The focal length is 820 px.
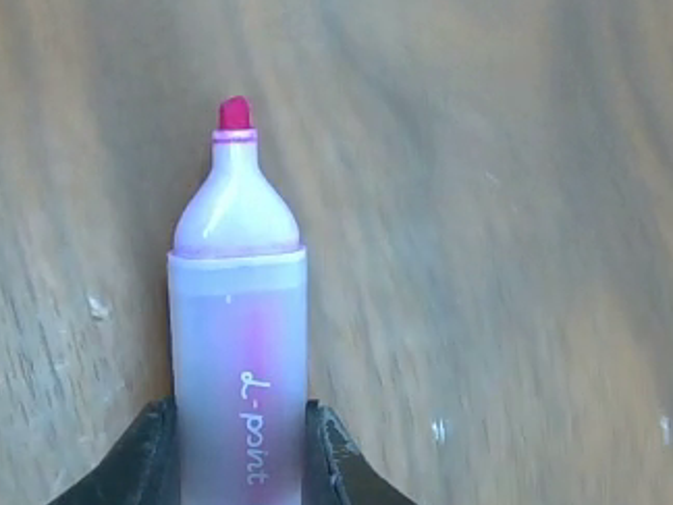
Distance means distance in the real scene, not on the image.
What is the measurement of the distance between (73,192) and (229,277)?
0.128 feet

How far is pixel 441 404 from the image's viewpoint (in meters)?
0.164

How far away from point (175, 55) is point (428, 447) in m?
0.090

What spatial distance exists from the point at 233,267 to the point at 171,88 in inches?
1.56

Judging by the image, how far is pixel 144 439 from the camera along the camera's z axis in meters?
0.118

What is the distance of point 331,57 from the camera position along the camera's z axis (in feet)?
0.504

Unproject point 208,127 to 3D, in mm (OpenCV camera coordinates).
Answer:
(-24, -23, 151)

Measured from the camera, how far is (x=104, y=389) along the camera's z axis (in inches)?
6.04

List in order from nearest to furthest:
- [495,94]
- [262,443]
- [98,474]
[98,474] < [262,443] < [495,94]

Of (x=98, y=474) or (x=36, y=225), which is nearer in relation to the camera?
(x=98, y=474)

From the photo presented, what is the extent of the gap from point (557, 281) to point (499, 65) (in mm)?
43

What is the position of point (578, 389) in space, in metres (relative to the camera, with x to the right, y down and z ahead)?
(0.048, 0.028, 0.168)

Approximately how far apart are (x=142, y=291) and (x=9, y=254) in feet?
0.084

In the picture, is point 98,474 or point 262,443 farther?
point 262,443

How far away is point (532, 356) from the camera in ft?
0.543

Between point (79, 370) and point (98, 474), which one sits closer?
point (98, 474)

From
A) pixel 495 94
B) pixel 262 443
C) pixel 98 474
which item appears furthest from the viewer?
pixel 495 94

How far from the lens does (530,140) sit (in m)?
0.161

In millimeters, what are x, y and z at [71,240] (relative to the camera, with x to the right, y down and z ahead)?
(-50, -2, 150)

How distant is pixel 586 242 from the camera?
0.540 feet

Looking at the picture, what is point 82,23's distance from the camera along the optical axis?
0.146 m

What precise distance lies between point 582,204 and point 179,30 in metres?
0.083

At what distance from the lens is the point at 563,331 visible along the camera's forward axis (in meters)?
0.166
